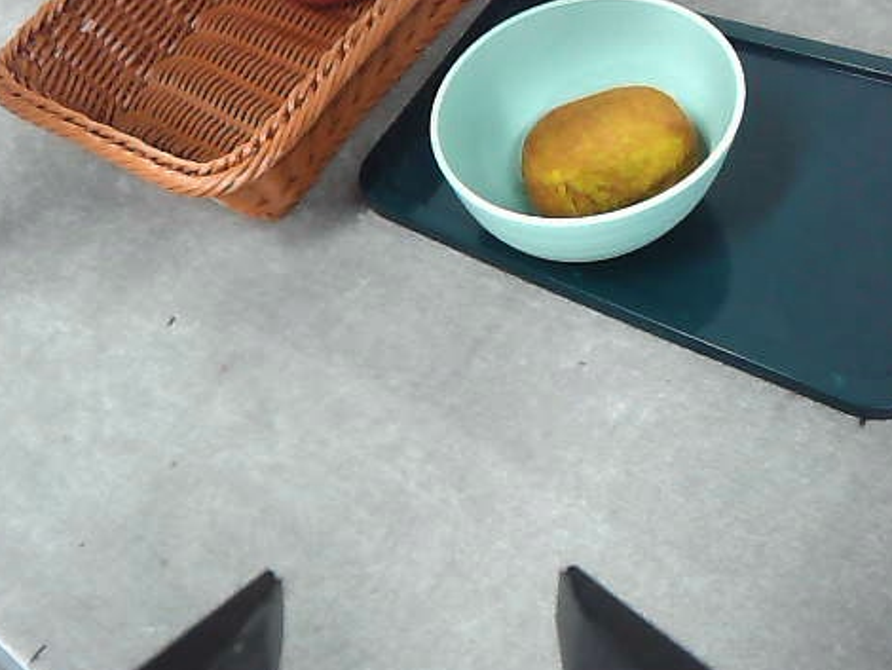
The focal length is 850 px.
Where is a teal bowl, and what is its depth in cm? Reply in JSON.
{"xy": [585, 29], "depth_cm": 37.0}
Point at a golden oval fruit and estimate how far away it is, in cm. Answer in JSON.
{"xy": [610, 150], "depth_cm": 33.6}
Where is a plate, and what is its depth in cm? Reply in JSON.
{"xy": [875, 223], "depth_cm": 34.2}
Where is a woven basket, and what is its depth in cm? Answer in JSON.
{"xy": [173, 74], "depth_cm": 48.7}
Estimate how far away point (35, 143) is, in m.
0.502
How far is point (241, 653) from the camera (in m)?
0.100
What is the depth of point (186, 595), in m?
0.343
